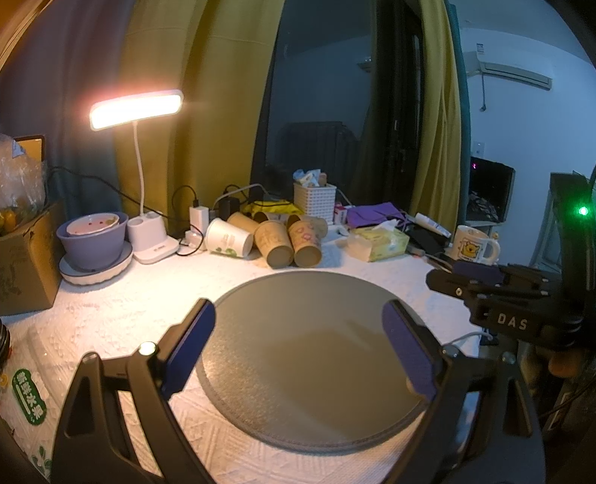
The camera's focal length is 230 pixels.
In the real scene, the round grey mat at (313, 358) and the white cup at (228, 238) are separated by 287 millimeters, point to point.
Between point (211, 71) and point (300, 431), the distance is 616 millimeters.
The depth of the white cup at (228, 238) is 435 millimeters.
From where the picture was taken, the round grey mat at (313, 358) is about 236 millimeters away.
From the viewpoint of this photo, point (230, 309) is 305 millimeters away.
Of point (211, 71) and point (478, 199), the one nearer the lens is point (211, 71).
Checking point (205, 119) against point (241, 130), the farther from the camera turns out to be point (241, 130).
